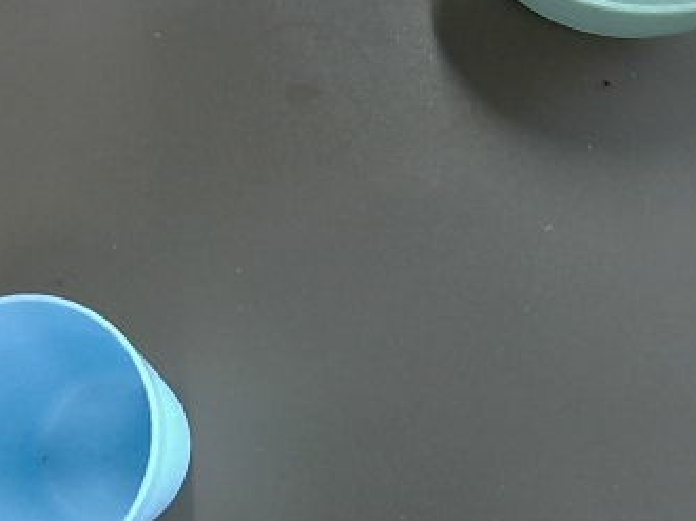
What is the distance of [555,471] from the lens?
1.059 ft

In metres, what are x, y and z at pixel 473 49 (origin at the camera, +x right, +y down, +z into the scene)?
(0.046, -0.078, 0.361)

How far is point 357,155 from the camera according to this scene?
355mm

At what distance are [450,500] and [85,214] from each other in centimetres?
16.6

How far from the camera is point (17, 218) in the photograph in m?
0.360

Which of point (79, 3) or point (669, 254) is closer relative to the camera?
point (669, 254)

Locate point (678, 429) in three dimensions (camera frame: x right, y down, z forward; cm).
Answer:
(10.8, 5.5, 32.3)

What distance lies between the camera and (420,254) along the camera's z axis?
344 millimetres

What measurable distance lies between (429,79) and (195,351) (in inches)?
5.15

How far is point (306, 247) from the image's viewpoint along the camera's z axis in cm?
34.8

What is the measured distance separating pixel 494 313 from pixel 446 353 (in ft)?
0.071

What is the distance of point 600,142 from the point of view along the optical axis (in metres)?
0.349

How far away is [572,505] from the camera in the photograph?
0.320 m

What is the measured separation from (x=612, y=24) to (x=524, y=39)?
5.2 centimetres

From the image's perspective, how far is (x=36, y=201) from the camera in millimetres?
361

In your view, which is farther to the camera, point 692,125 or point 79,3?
point 79,3

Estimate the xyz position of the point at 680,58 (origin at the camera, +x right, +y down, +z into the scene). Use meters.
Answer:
(0.120, -0.073, 0.354)

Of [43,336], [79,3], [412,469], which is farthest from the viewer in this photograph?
[79,3]

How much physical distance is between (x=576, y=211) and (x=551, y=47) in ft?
0.208

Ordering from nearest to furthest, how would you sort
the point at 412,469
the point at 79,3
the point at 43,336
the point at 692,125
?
the point at 43,336
the point at 412,469
the point at 692,125
the point at 79,3

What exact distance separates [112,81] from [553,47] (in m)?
0.166

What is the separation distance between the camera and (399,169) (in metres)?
0.352

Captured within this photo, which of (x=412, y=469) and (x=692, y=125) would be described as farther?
(x=692, y=125)
